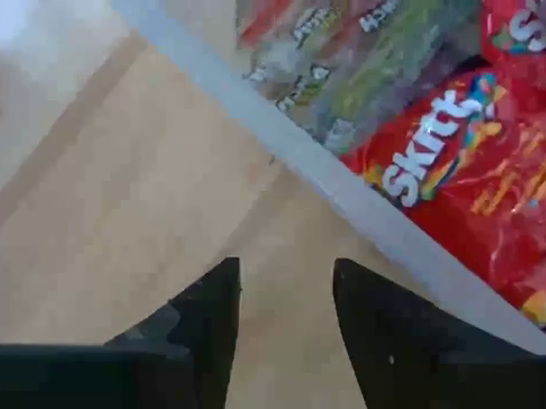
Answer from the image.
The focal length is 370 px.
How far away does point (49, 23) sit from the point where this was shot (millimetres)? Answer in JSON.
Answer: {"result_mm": 187}
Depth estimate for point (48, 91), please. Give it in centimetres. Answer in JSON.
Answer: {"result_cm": 17.7}
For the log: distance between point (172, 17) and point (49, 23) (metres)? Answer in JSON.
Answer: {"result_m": 0.071}
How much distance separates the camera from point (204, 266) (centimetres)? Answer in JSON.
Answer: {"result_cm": 15.0}
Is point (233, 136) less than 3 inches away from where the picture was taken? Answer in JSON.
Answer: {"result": false}
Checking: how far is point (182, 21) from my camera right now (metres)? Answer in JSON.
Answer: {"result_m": 0.178}
